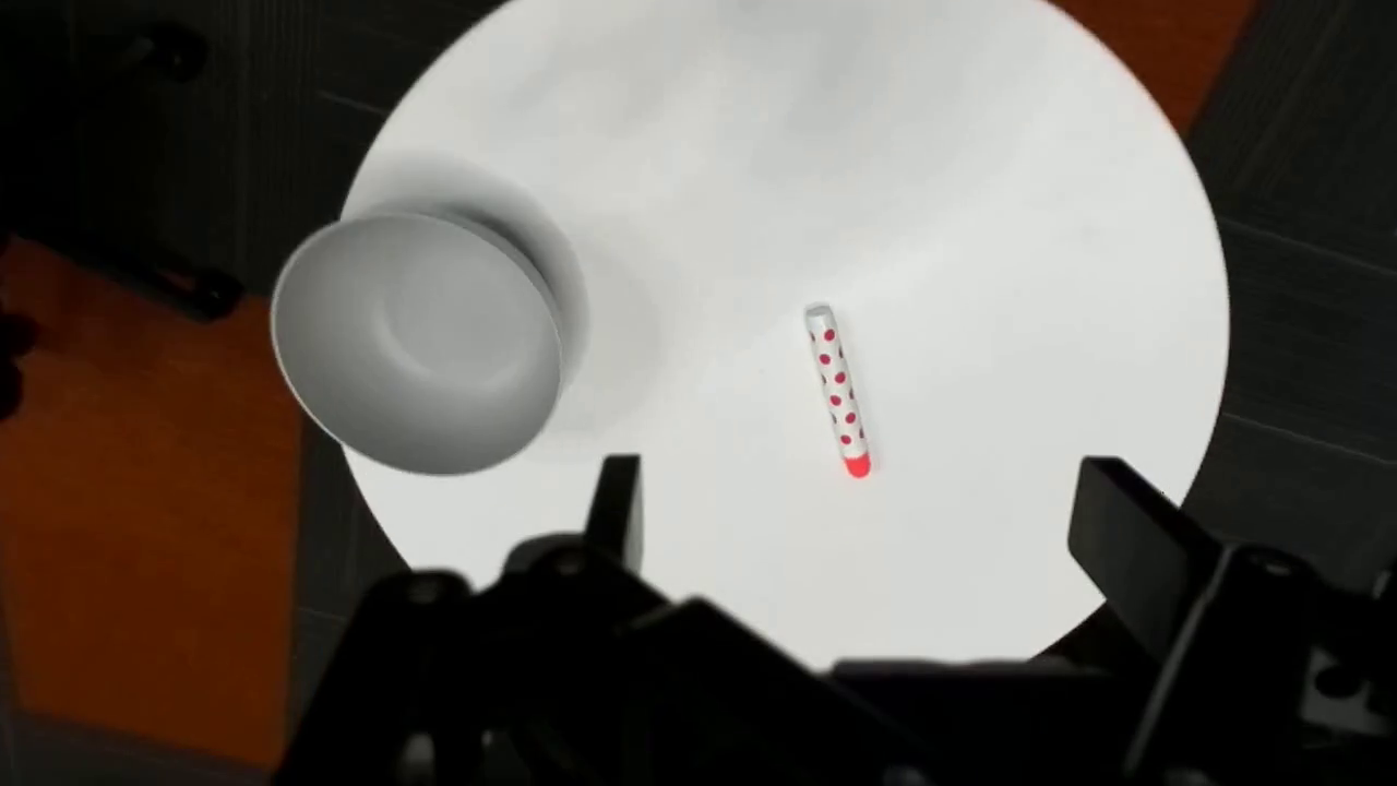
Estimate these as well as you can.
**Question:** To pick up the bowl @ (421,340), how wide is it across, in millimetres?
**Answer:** 172 mm

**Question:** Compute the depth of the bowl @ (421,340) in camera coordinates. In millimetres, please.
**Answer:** 538 mm

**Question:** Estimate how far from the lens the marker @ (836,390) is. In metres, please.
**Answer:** 0.533 m

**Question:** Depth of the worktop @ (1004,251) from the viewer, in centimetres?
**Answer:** 49.3 cm

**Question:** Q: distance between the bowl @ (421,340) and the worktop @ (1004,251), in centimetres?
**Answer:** 38.0 cm

